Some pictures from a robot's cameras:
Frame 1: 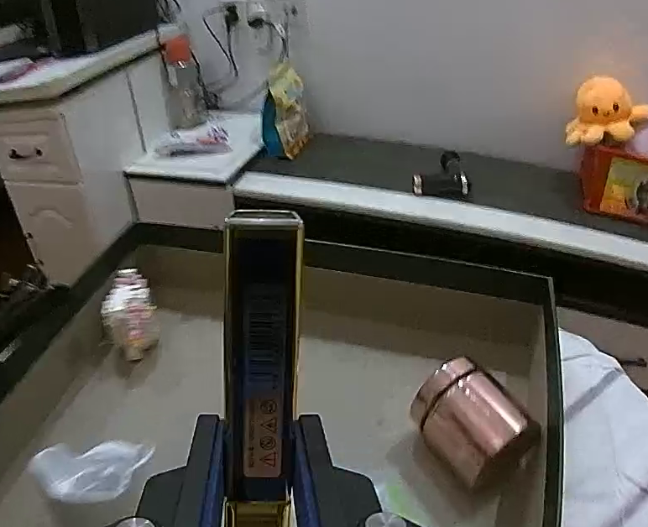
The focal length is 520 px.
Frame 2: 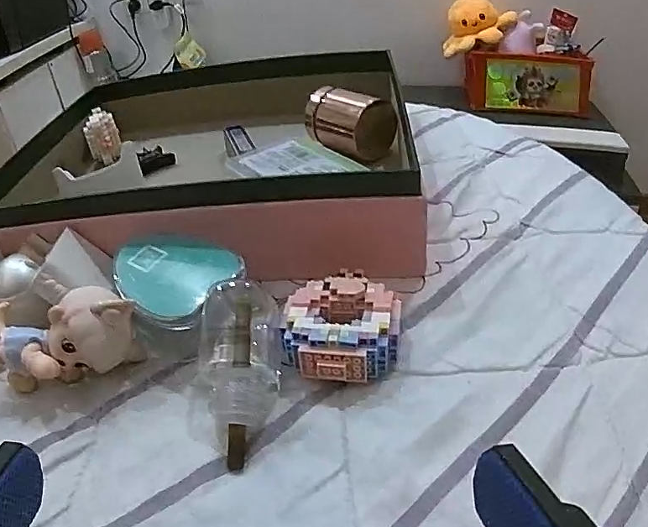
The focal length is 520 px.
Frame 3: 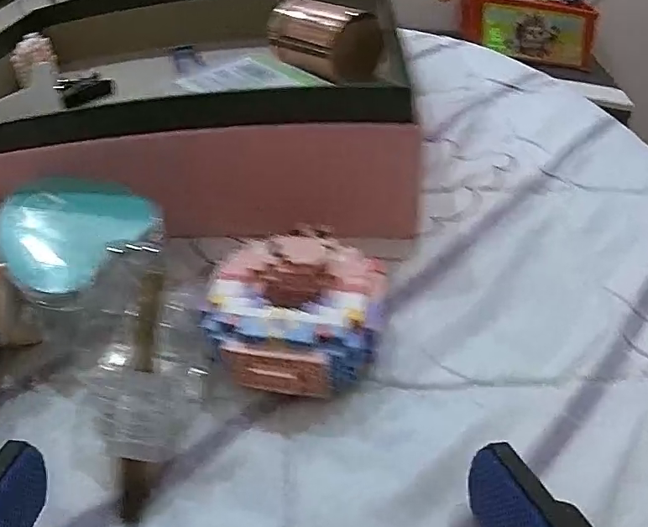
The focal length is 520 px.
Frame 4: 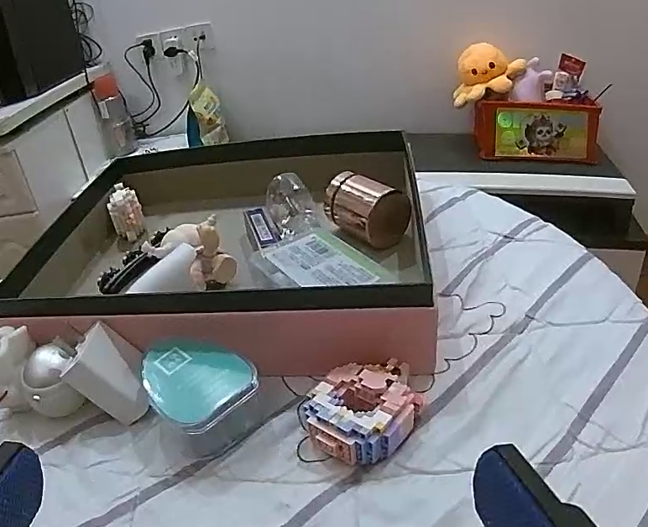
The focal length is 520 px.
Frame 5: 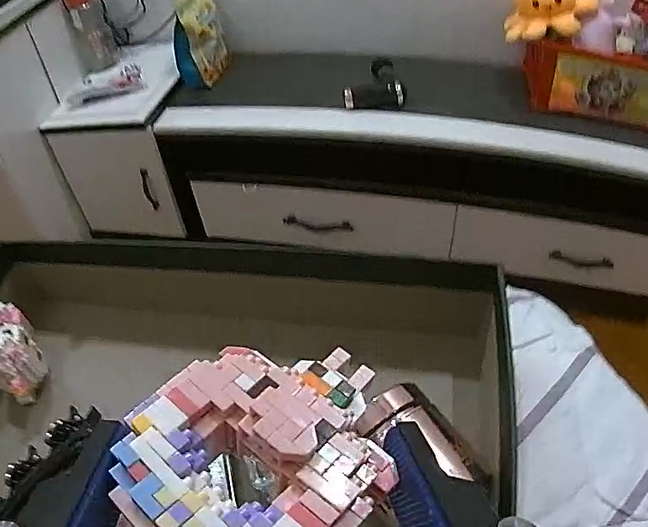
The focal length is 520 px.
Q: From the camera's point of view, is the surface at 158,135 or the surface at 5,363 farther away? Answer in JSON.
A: {"estimate": "surface at 158,135"}
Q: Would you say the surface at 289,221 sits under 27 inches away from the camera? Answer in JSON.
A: {"estimate": false}
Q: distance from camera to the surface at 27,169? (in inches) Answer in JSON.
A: {"estimate_in": 41}
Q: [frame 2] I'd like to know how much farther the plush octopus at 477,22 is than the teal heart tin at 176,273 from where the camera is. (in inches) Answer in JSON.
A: {"estimate_in": 36}
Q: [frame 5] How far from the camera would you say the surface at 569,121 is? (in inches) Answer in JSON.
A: {"estimate_in": 38}
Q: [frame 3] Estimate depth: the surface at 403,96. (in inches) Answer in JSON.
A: {"estimate_in": 6}
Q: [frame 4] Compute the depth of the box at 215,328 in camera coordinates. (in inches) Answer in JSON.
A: {"estimate_in": 11}
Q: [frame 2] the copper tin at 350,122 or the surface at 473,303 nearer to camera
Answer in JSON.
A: {"estimate": "surface at 473,303"}
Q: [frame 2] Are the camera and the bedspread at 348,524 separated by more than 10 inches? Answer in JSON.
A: {"estimate": false}
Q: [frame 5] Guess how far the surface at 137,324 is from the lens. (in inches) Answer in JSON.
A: {"estimate_in": 11}
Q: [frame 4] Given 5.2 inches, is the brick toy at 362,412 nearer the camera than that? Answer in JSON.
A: {"estimate": false}
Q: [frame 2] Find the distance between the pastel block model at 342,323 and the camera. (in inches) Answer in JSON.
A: {"estimate_in": 8}
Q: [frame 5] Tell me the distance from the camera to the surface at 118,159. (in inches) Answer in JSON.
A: {"estimate_in": 44}
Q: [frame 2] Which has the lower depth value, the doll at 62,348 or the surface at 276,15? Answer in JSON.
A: {"estimate": "doll at 62,348"}
